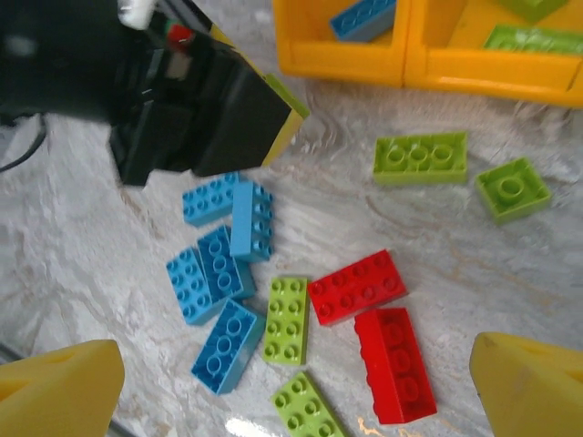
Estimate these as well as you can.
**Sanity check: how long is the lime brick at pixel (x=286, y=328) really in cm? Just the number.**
6.3

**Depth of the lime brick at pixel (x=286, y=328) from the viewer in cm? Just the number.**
26.4

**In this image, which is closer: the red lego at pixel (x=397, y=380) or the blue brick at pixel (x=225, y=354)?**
red lego

